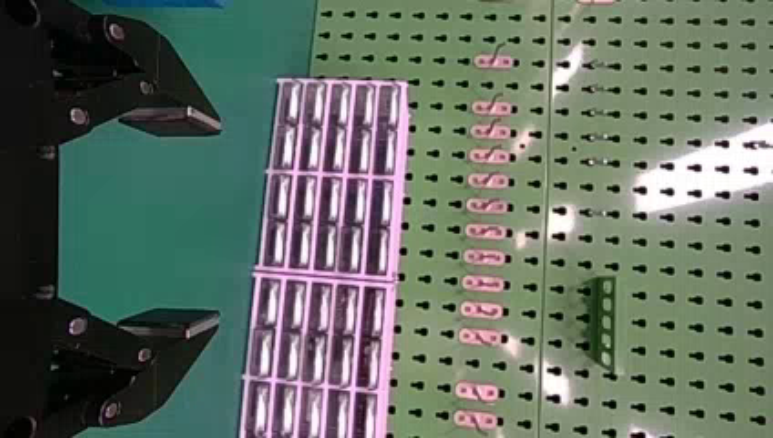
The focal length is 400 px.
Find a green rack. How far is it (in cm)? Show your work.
Position in the image: (602, 322)
Edges: (601, 278), (601, 365)
Size in the image = 365 - 278 = 87 px
Actual size: about 15.2 cm
Distance = focal length * actual size / size in the image = 400 * 15.2 / 87 = 69.9 cm
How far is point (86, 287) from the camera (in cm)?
31.6
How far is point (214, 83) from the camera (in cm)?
48.0
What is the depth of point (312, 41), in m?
0.833
